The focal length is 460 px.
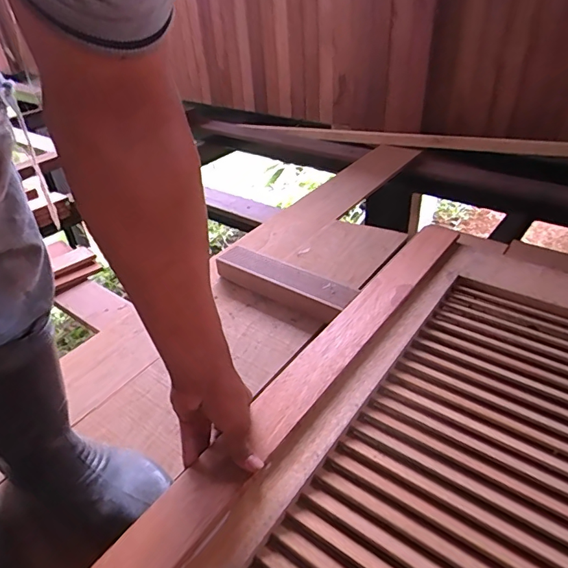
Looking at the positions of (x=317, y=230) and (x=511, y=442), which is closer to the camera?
(x=511, y=442)

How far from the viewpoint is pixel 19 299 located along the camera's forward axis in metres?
0.43

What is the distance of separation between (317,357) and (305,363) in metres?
0.02

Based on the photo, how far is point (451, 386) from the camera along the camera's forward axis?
595 millimetres

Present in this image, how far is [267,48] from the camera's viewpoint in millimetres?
1883

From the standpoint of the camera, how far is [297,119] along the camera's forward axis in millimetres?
1915

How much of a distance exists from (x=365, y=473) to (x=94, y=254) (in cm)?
87.2

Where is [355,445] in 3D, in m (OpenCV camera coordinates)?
(0.083, 0.188, 0.531)

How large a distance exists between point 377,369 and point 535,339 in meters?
0.24

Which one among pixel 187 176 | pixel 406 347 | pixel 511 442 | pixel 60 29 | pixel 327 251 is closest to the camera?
pixel 60 29

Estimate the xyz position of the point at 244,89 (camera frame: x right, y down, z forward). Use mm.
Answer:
(-174, -861, 2028)

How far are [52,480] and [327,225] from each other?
0.79 metres

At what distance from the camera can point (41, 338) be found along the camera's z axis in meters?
0.47

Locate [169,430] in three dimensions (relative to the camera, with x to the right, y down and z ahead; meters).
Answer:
(-0.166, 0.212, 0.662)

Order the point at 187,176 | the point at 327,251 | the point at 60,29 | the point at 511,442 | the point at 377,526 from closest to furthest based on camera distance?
the point at 60,29 → the point at 187,176 → the point at 377,526 → the point at 511,442 → the point at 327,251

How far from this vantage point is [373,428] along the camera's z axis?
54.9 centimetres

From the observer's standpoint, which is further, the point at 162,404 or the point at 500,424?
the point at 162,404

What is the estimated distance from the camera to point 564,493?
0.47 meters

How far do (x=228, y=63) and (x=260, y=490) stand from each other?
1974mm

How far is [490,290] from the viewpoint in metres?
0.74

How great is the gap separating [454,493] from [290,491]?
0.17 m

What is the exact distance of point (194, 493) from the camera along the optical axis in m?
0.47

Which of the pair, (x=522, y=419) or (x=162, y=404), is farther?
(x=162, y=404)
